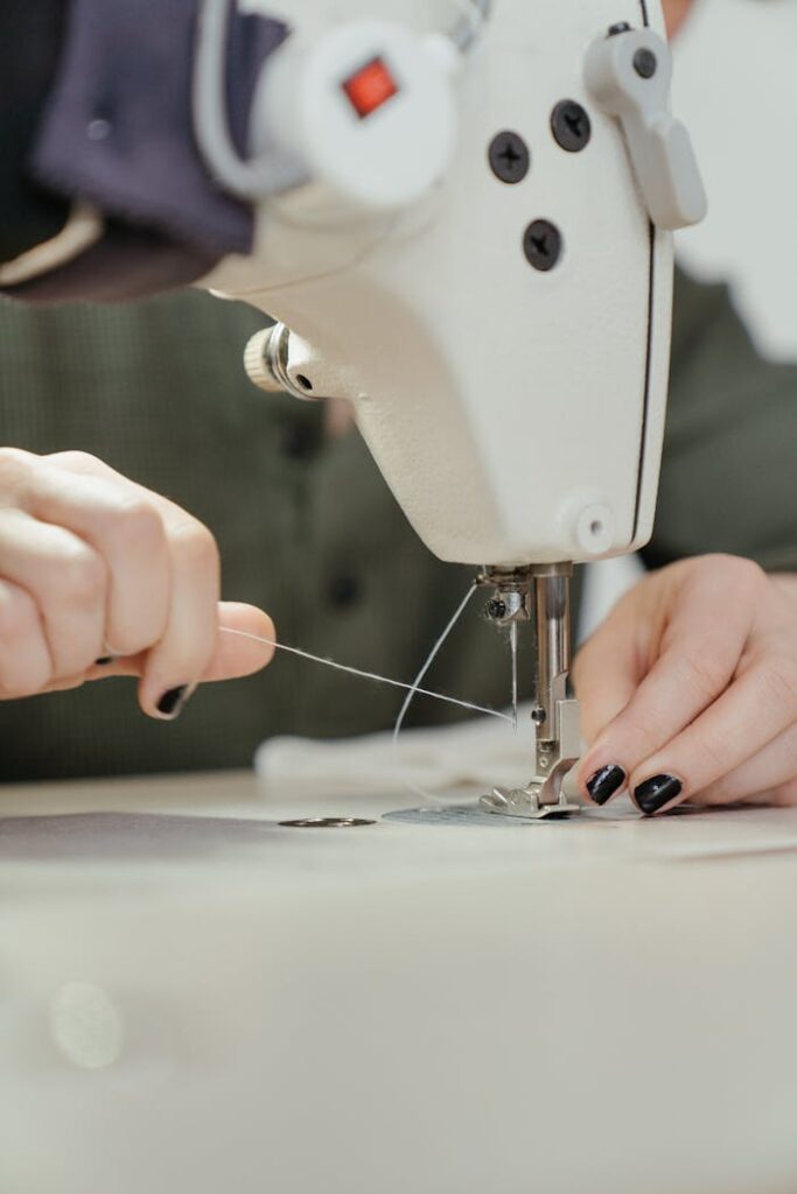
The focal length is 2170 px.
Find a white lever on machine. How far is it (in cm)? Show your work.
Pixel: (648, 120)
Opposite edges: (614, 28), (686, 226)
Size in pixels = √((686 - 614)² + (226 - 28)²) = 211 px
Physical size ≈ 4.8 cm
Distance from the camera = focal length × physical size / size in pixels = 2170 × 4.8 / 211 = 49.4 cm
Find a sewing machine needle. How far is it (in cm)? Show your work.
Pixel: (514, 673)
Opposite edges: (512, 623), (515, 732)
Size in pixels = √((515 - 512)² + (732 - 623)²) = 109 px
Physical size ≈ 2.7 cm
Distance from the camera = focal length × physical size / size in pixels = 2170 × 2.7 / 109 = 53.8 cm
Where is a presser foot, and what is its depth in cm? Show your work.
Pixel: (535, 798)
Opposite edges: (480, 806), (563, 792)
Size in pixels = √((563 - 480)² + (806 - 792)²) = 84 px
Physical size ≈ 2.0 cm
Distance from the camera = focal length × physical size / size in pixels = 2170 × 2.0 / 84 = 51.7 cm
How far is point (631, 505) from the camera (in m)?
0.509
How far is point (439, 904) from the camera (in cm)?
40.3
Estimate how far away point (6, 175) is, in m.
0.430
